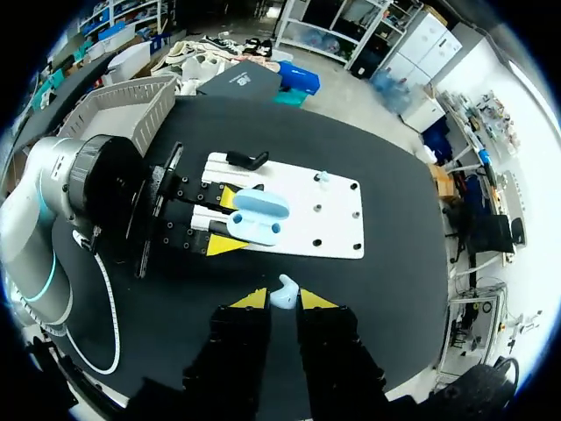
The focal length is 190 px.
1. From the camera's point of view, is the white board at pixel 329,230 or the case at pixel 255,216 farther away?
The white board, by depth.
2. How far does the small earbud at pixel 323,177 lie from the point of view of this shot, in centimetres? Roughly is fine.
Estimated at 31 cm.
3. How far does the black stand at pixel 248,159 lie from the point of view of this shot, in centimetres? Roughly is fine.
I'd estimate 29 cm.
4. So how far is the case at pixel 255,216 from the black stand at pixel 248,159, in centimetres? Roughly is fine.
Around 17 cm.
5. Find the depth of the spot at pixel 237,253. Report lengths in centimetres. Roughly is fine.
The camera is 27 cm from the spot at pixel 237,253.
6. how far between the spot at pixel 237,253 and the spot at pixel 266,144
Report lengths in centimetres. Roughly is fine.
Around 21 cm.
